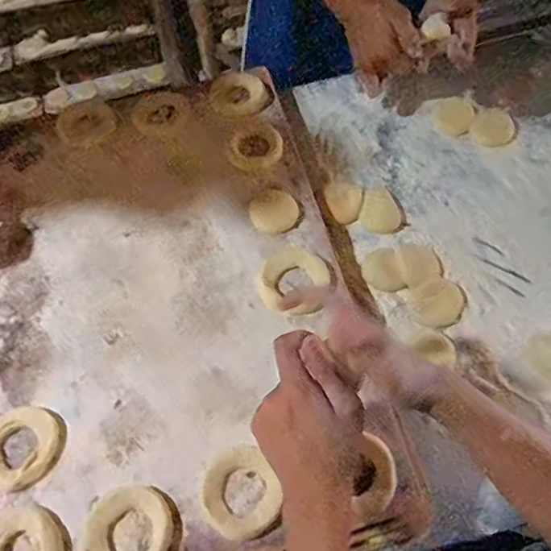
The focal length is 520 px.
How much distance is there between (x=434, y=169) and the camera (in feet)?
2.353

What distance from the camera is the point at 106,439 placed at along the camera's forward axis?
52.7 centimetres

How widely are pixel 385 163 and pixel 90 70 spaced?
135.8cm

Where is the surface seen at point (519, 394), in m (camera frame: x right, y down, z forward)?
(0.270, 0.131, 0.571)

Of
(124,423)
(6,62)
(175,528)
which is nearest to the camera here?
(175,528)

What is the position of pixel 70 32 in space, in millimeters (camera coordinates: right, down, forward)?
(-631, -748, 1589)

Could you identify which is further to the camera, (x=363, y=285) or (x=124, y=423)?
(x=363, y=285)

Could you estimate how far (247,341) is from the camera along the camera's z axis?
1.858 ft

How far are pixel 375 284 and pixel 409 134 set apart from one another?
0.814 ft

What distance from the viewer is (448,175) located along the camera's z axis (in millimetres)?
712

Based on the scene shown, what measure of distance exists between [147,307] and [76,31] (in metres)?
1.350

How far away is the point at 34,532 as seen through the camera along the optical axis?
0.488m

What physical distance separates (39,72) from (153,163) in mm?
1280

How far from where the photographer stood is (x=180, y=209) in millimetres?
654

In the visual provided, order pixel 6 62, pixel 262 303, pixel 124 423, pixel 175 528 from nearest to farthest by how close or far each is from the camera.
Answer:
pixel 175 528 → pixel 124 423 → pixel 262 303 → pixel 6 62

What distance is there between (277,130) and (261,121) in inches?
1.00

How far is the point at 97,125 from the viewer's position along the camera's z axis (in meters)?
0.713

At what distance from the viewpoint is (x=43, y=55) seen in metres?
1.641

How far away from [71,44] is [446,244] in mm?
1449

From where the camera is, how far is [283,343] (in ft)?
1.375

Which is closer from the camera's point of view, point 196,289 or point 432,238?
point 196,289

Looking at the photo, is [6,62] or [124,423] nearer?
[124,423]

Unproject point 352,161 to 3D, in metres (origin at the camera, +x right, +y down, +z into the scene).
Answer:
(0.109, -0.161, 0.729)
